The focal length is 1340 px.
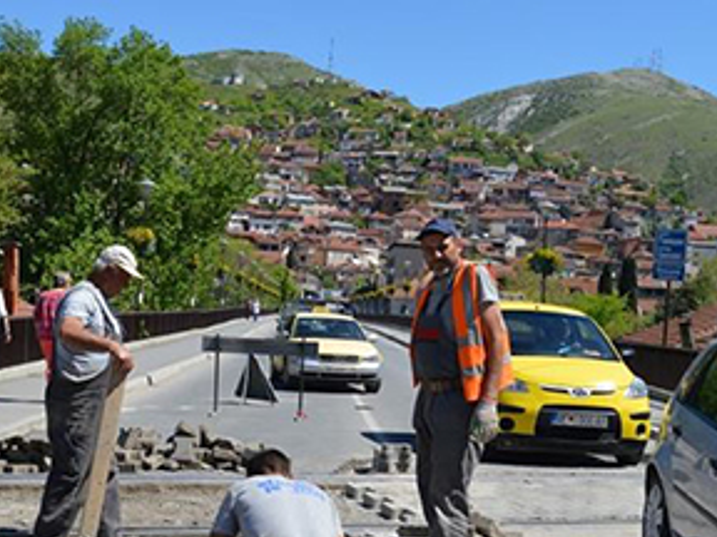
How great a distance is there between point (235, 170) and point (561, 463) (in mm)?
45540

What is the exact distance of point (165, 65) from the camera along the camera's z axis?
57337 millimetres

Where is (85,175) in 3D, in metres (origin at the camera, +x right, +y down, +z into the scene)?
(-11.57, -3.95, 57.08)

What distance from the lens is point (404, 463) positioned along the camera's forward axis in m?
12.5

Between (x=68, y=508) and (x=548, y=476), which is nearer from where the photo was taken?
(x=68, y=508)

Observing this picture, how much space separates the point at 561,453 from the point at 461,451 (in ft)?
27.0

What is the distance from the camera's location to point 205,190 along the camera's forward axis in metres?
57.5

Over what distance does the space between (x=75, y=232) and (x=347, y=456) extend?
40842 mm

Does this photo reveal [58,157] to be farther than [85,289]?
Yes

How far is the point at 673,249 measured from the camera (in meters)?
27.8

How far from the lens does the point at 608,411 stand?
13574 millimetres

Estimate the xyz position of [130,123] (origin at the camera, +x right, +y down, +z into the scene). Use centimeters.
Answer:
(-960, -611, 5680)

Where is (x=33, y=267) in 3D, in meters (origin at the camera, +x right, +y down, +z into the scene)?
(-13.08, -0.05, 53.92)

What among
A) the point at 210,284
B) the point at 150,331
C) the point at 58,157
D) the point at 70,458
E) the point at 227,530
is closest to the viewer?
the point at 227,530

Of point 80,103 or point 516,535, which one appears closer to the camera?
point 516,535

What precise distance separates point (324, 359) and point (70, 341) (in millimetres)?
17272

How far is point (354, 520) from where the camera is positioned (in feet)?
31.9

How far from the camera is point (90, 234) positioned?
5023 cm

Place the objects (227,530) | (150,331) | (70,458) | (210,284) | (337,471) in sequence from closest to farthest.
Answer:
(227,530)
(70,458)
(337,471)
(150,331)
(210,284)

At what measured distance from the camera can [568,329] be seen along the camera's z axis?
49.3 feet

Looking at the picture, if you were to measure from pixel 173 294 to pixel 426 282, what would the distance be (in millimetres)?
52599

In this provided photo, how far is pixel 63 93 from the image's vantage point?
191ft

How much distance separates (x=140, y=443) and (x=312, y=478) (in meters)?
1.76
